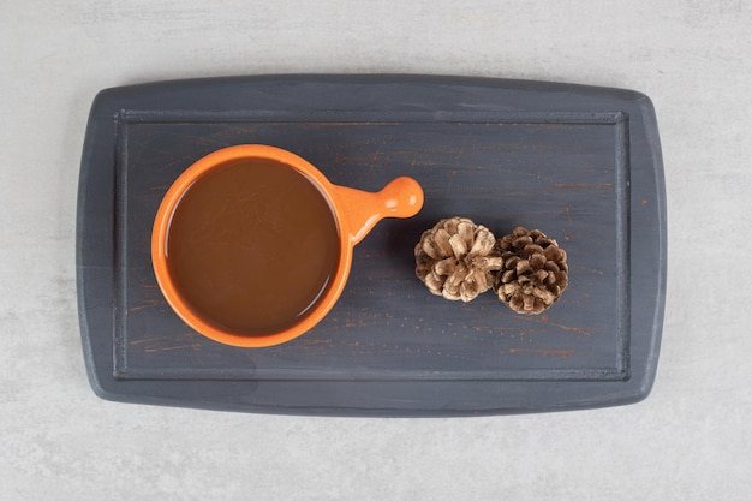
[request] Is the cup handle near (376, 206) the larger one, or is the wooden tray near (385, 302)?
[reply] wooden tray
[request] Estimate the distance between the camera and the cup handle near (376, 206). (in centimetres)
[reply] 57.9
[request] 10 centimeters wide hole, the wooden tray near (385, 302) pass or not
[reply] No.
[request] width check, the small pinecone near (530, 270) vs 2.2 centimeters: is it wider
[reply] Yes.
[request] what's the real distance the cup handle near (376, 206) to the wooden tray near (385, 302)
(in centimetres)
[reply] 8.1
